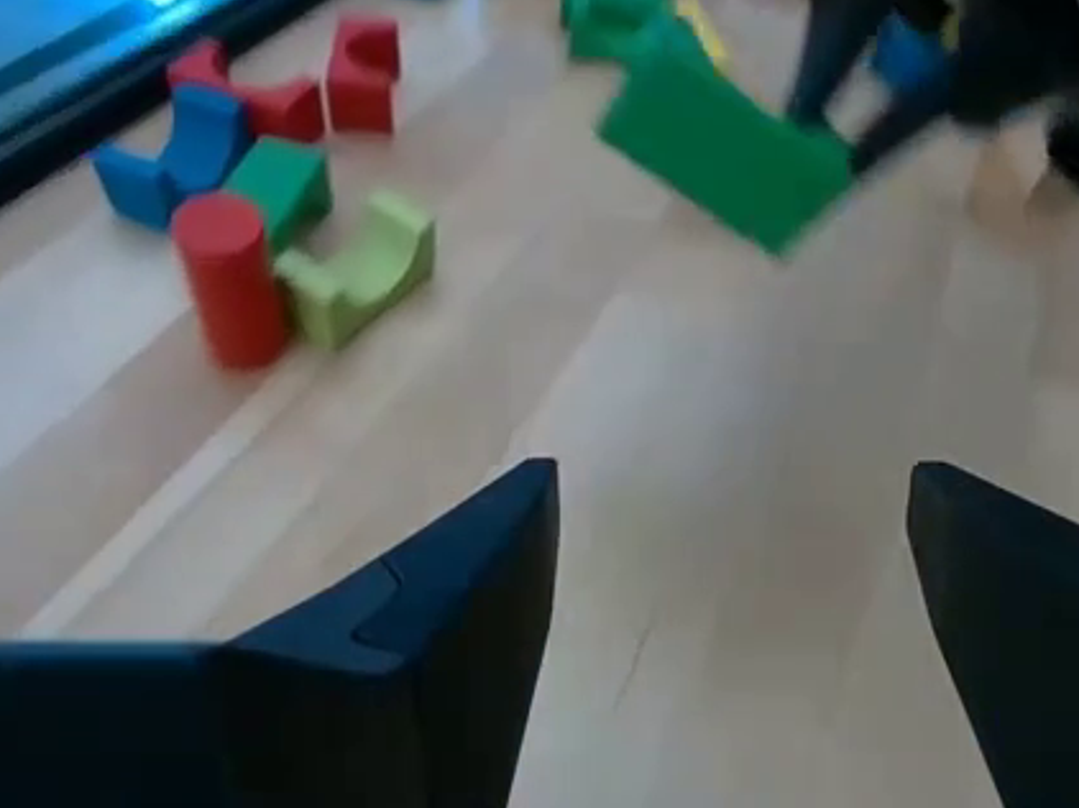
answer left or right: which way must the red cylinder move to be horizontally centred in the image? Right.
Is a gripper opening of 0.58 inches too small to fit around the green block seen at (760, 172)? Yes.
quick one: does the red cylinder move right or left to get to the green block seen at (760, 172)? Right.
